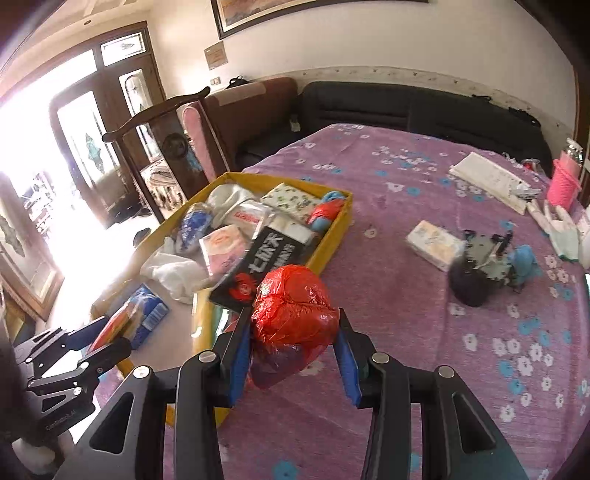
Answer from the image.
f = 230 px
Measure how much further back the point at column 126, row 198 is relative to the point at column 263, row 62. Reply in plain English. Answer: That's about 0.84 m.
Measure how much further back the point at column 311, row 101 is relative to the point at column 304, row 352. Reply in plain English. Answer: That's about 1.25 m.
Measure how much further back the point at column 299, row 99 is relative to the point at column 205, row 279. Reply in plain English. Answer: That's about 1.18 m.
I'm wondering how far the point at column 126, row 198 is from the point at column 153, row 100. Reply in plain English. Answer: About 1.38 m.
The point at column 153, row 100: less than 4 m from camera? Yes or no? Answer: Yes.
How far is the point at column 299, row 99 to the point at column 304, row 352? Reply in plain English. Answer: roughly 1.79 m
